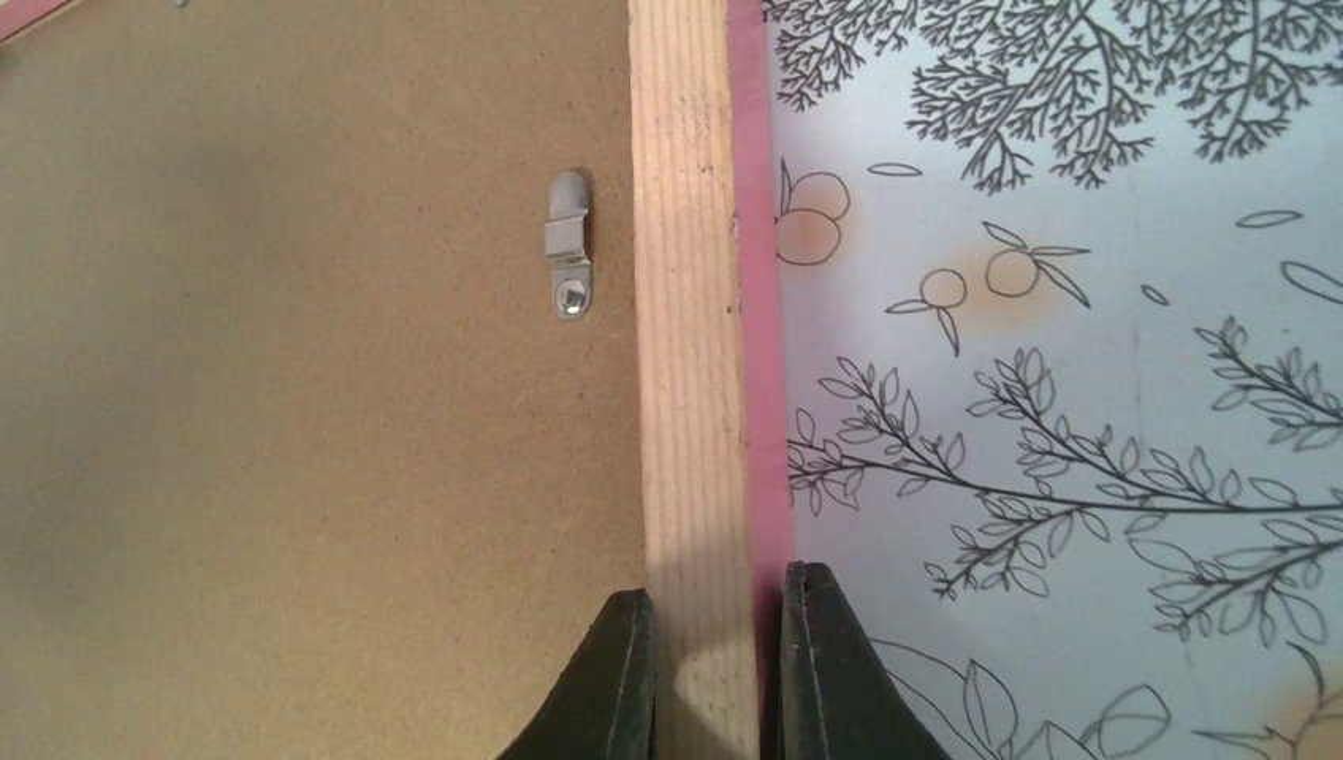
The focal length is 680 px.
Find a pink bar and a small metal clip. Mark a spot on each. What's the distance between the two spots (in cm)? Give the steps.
Pink bar: pixel (753, 154), depth ≈ 10.0 cm
Small metal clip: pixel (566, 244), depth ≈ 11.0 cm
Offset across the image ≈ 3.1 cm
Depth offset = 11.0 - 10.0 = 1.0 cm
Total distance = sqrt(offset across the image^2 + depth offset^2) = sqrt(3.1^2 + 1.0^2) = 3.3 cm
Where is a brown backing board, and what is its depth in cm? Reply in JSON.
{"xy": [323, 529], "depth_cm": 13.3}
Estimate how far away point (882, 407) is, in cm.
9.9
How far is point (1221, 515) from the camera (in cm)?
8.1
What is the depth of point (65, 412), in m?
0.175
